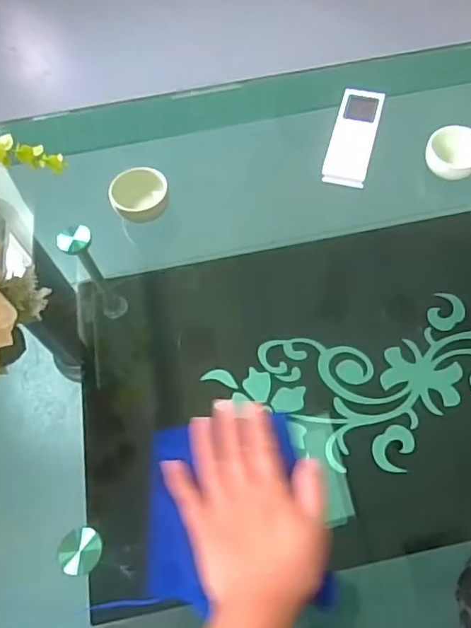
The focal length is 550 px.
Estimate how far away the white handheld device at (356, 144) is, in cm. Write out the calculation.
Opposite edges: (364, 90), (340, 185)
True size ≈ 10.6 cm
Size in pixels = sqrt((364 - 340)^2 + (185 - 90)^2) = 98 px
Distance from the camera = focal length * true size / size in pixels = 550 * 10.6 / 98 = 59.5 cm
